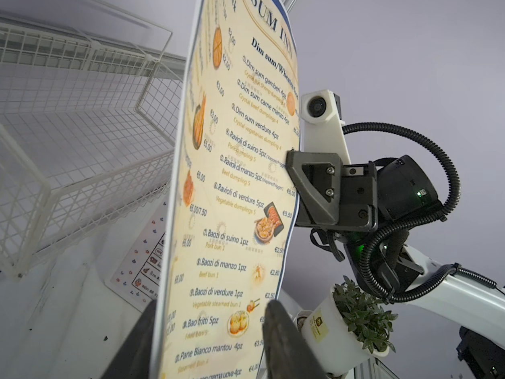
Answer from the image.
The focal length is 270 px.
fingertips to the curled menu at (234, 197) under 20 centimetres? Yes.
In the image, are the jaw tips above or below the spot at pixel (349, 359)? Above.
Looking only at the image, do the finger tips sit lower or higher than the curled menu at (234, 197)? Lower.
